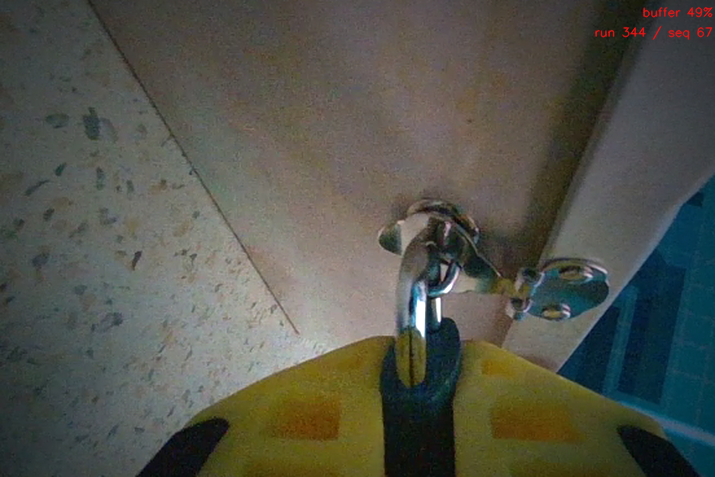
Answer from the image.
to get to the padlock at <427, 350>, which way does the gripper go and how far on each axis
0.1cm to the right / 1.5cm up / 1.1cm back
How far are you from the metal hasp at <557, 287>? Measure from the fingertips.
3.2cm
